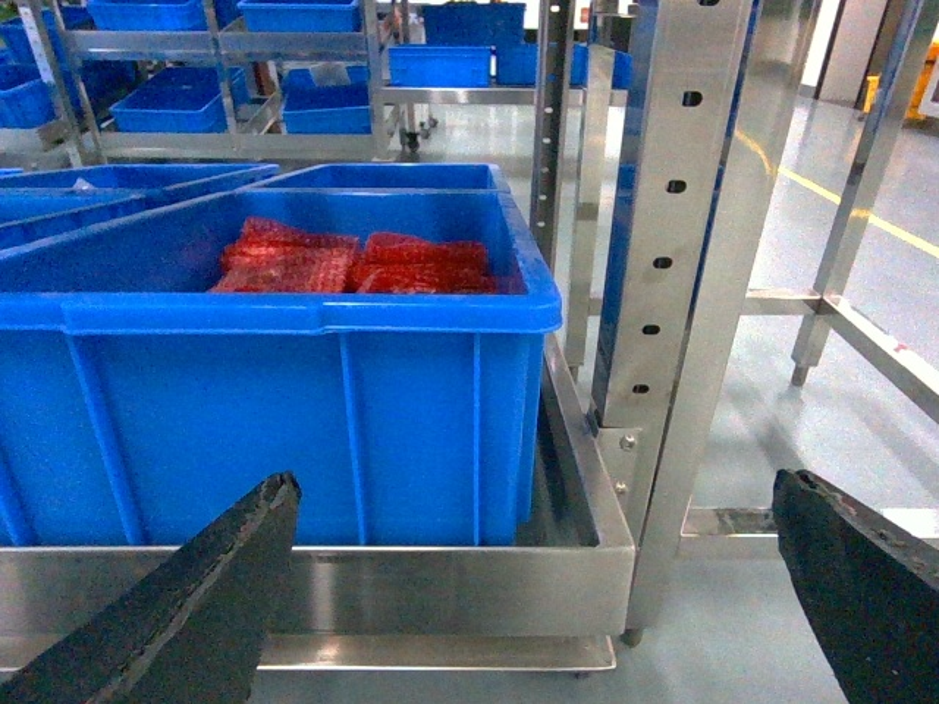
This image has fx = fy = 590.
**Question:** Forward distance along the gripper's axis, fingertips to the shiny steel shelf rail located at (445, 619)?
**Answer:** 6 inches

**Question:** From the wrist cam's point of view, where is the shiny steel shelf rail located at (445, 619) relative to the gripper's aim, horizontally and vertically?
**Answer:** Left by 1 inch, then down by 10 inches

